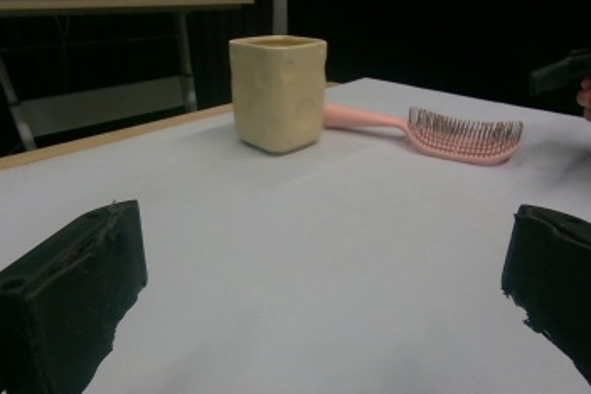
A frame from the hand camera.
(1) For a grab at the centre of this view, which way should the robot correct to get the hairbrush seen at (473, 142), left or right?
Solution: Right
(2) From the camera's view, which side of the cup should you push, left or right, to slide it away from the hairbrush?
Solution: Right
